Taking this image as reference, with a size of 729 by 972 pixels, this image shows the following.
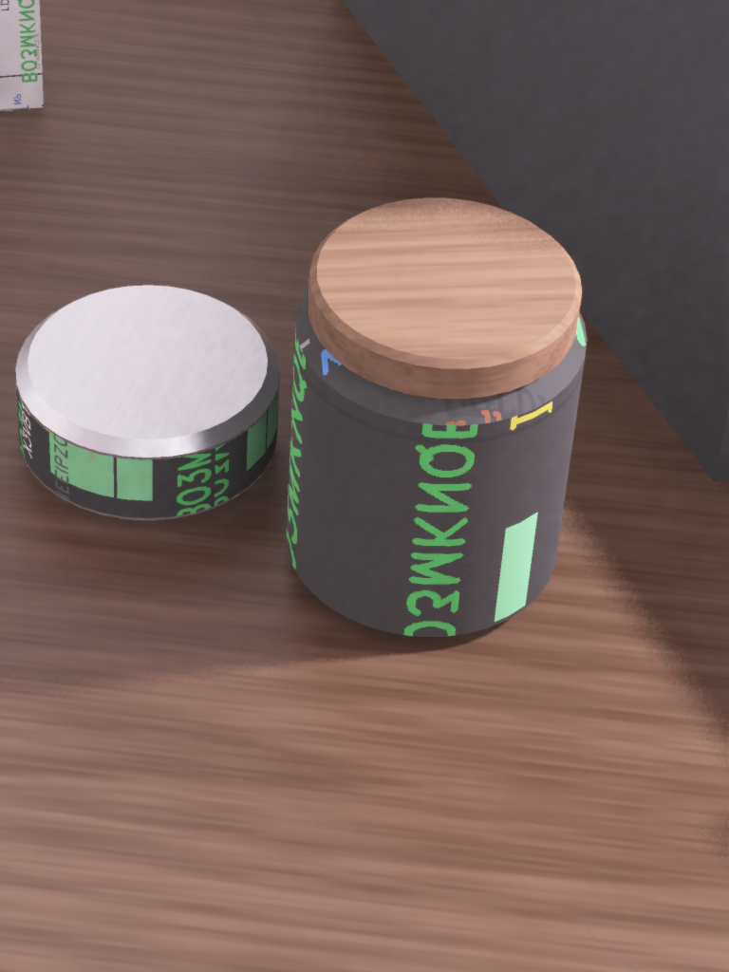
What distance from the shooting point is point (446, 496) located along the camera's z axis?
0.75 m

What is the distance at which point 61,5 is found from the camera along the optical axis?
104.7 centimetres

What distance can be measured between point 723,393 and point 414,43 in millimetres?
239

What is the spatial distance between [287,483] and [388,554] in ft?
0.28

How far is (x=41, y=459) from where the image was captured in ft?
2.71

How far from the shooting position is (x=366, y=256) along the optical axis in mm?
752

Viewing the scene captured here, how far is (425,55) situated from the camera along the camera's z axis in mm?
994

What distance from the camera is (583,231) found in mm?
902

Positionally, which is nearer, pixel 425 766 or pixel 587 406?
pixel 425 766

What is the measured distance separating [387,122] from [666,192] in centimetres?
18.9

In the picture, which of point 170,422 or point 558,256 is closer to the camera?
point 558,256

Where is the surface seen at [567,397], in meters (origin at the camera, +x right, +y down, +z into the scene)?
(0.059, -0.026, 0.749)

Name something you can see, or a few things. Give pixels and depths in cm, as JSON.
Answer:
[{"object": "can", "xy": [147, 402], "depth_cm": 81.7}]

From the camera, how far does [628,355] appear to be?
2.927ft

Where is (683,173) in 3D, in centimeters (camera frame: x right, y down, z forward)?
(10.2, -10.0, 82.3)

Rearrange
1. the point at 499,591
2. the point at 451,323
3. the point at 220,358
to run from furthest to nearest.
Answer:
the point at 220,358 > the point at 499,591 > the point at 451,323

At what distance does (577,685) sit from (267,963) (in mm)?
141

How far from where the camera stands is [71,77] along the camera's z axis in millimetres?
1009
